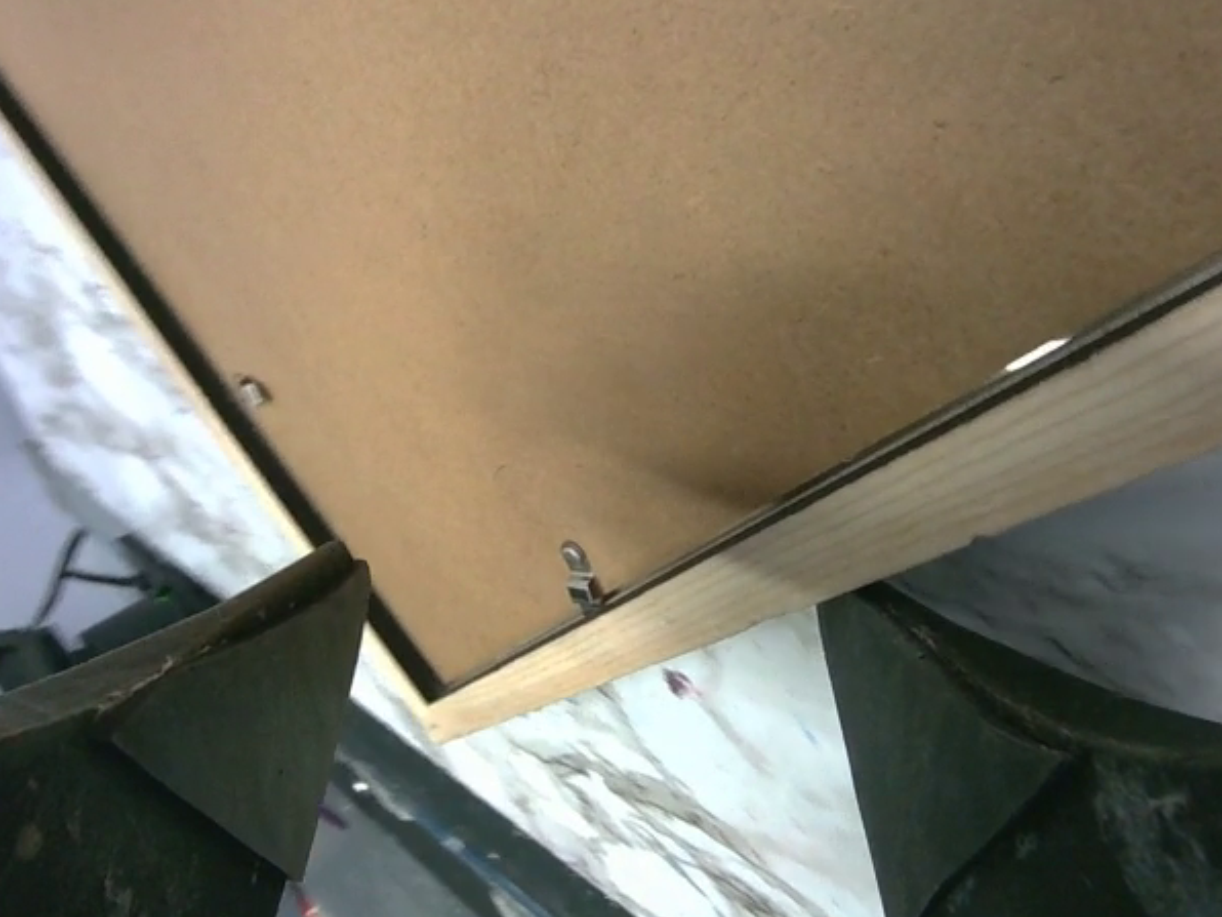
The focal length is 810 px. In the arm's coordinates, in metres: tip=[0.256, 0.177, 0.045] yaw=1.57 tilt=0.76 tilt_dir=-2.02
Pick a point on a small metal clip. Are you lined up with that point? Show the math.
Small metal clip: at (583, 585)
Spot straight below the gripper: (667, 521)
Error right in the image ≈ -0.024 m
Error up in the image ≈ -0.030 m
Image right, in the arm's axes = (cos(yaw), sin(yaw)) = (cos(1.57), sin(1.57)) = (0.001, 1.000)
Image up, in the arm's axes = (-sin(yaw), cos(yaw)) = (-1.000, 0.001)
Move = error right * image right + error up * image up = -0.024 * (0.001, 1.000) + (-0.030) * (-1.000, 0.001) = (0.030, -0.024) m
New position = tip + move = (0.256, 0.177) + (0.030, -0.024) = (0.286, 0.153) m
Length of the move = sqrt(0.030^2 + (-0.024)^2) = 0.038 m
Lined up (within 0.02 m)? 0.038 >= 0.02, so no
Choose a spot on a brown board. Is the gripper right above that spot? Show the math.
Brown board: at (587, 261)
Spot straight below the gripper: (667, 521)
Error right in the image ≈ -0.017 m
Error up in the image ≈ 0.051 m
Image right, in the arm's axes = (cos(yaw), sin(yaw)) = (cos(1.57), sin(1.57)) = (0.001, 1.000)
Image up, in the arm's axes = (-sin(yaw), cos(yaw)) = (-1.000, 0.001)
Move = error right * image right + error up * image up = -0.017 * (0.001, 1.000) + 0.051 * (-1.000, 0.001) = (-0.051, -0.017) m
New position = tip + move = (0.256, 0.177) + (-0.051, -0.017) = (0.205, 0.160) m
Length of the move = sqrt((-0.051)^2 + (-0.017)^2) = 0.054 m
Lined up (within 0.02 m)? 0.054 >= 0.02, so no
